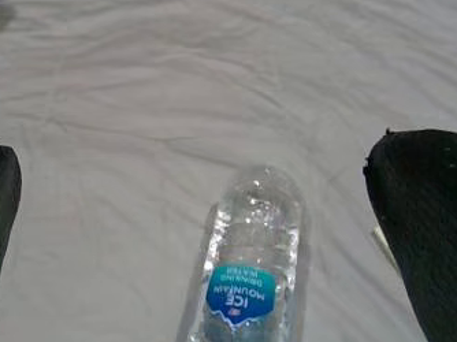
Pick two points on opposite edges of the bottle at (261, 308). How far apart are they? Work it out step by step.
Physical span ≈ 5.8 cm
Endpoints: (200, 299), (295, 313)
Span in pixels = √((295 - 200)² + (313 - 299)²) = 96 px
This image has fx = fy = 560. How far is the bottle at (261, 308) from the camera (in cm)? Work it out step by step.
Depth = focal length · physical span / span in pixels = 560 · 5.8 / 96 = 33.8 cm
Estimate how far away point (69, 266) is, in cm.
39.2
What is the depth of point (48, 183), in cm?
45.4
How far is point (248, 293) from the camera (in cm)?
31.1
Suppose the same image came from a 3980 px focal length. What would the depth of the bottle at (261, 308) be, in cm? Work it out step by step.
Depth = focal length · physical span / span in pixels = 3980 · 5.8 / 96 = 240.5 cm
